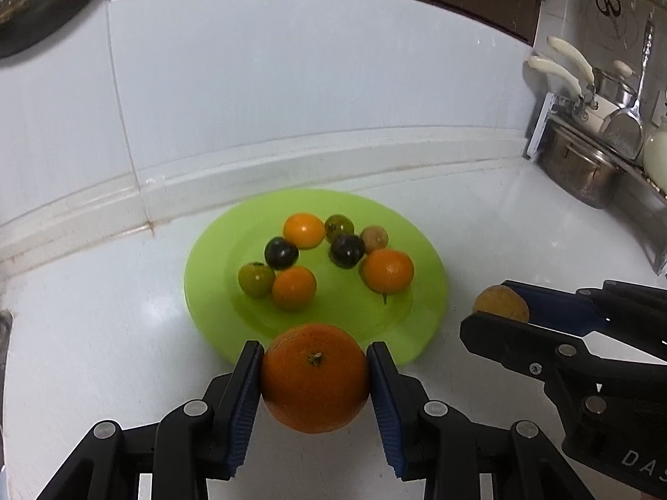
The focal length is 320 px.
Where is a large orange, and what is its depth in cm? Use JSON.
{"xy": [314, 369], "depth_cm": 9.6}
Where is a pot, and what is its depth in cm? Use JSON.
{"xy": [573, 172], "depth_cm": 43.6}
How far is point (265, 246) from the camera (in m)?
0.289
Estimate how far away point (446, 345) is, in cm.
23.1
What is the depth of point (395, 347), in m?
0.210
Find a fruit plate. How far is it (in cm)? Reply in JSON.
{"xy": [229, 318], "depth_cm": 22.2}
